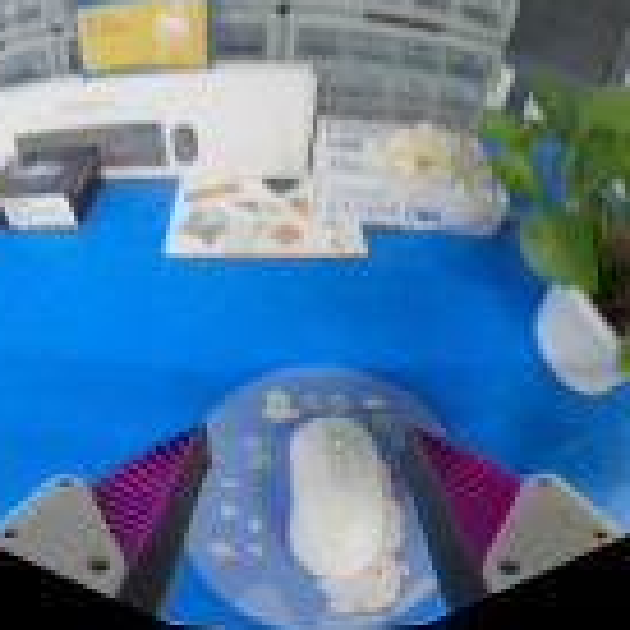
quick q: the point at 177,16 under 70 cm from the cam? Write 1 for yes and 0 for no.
1
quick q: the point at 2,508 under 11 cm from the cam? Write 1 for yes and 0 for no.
0
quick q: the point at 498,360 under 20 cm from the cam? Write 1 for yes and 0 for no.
0
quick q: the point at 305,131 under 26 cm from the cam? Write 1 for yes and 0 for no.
0
